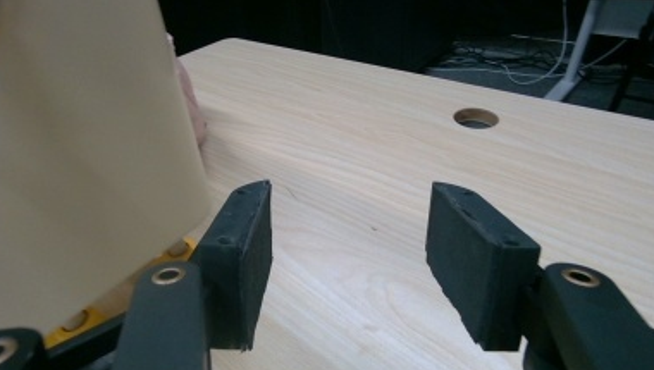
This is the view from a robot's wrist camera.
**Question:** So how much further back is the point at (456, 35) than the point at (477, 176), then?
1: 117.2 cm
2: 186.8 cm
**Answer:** 2

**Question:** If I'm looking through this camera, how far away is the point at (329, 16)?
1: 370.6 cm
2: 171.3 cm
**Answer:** 2

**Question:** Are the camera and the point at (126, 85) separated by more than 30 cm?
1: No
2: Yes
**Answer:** 1

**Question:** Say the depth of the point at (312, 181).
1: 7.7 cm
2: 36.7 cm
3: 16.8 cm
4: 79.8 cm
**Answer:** 2

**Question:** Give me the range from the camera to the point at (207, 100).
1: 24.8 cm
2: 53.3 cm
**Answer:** 2

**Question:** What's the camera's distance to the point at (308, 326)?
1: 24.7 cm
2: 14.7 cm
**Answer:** 1

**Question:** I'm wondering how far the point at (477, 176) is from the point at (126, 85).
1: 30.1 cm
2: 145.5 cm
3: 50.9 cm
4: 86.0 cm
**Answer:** 1

